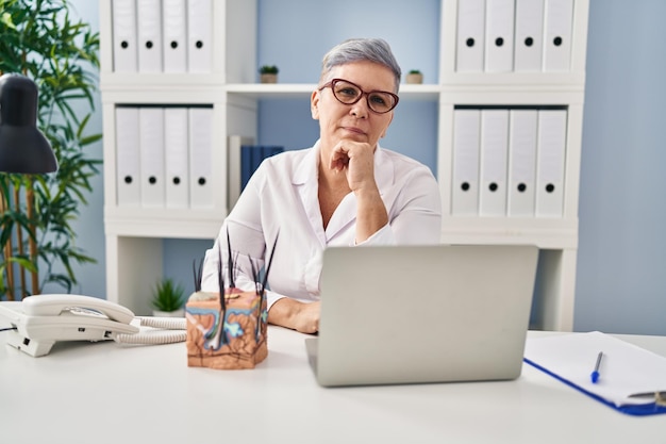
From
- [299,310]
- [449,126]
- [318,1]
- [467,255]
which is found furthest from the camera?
[318,1]

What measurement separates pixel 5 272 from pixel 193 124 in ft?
3.69

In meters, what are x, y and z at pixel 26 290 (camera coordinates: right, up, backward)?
(-1.28, -0.28, -2.58)

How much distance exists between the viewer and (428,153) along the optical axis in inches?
97.3

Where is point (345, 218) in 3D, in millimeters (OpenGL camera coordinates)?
(31, 8, -1583)

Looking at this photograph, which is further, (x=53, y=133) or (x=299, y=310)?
(x=53, y=133)

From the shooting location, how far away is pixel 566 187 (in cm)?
207

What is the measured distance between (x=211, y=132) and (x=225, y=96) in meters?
0.14

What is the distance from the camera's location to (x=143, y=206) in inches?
88.1

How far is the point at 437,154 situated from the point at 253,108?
76 cm

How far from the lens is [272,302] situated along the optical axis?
1.29 m

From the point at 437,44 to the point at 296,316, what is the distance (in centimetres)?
155

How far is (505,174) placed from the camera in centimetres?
209

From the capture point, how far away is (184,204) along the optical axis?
2223 millimetres

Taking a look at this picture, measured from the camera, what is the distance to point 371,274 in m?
0.86

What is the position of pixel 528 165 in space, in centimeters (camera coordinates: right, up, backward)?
(65, 19, -207)

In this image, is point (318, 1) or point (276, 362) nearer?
point (276, 362)

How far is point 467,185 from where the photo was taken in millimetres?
2104

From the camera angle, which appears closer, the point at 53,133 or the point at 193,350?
the point at 193,350

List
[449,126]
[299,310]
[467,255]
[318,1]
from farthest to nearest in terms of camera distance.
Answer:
[318,1] > [449,126] > [299,310] > [467,255]

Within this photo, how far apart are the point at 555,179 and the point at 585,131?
432 millimetres

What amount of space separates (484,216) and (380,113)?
737 millimetres

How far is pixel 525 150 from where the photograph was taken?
2066mm
